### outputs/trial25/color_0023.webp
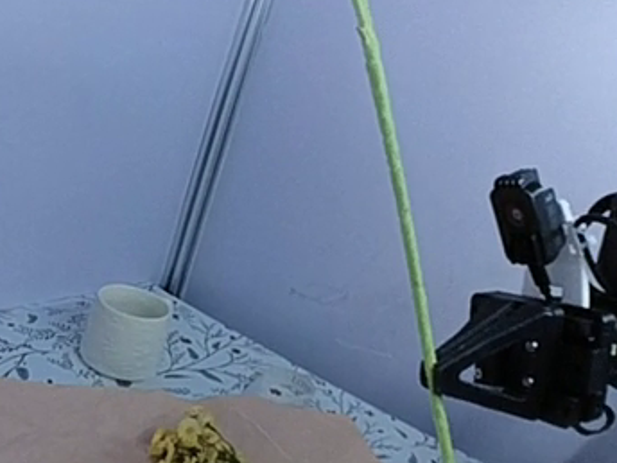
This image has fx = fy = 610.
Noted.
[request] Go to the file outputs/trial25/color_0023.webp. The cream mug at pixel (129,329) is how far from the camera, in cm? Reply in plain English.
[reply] Approximately 67.6 cm.
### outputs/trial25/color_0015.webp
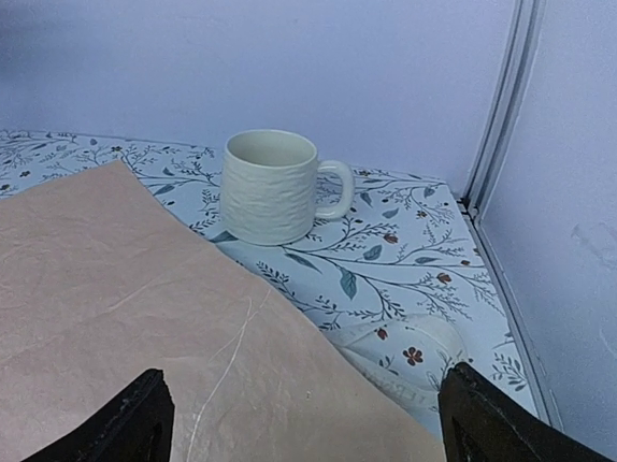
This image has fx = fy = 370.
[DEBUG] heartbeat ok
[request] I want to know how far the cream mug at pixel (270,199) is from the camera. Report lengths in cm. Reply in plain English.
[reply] The cream mug at pixel (270,199) sits about 32.4 cm away.
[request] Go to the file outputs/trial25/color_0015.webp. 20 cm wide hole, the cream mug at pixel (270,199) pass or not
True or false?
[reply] True.
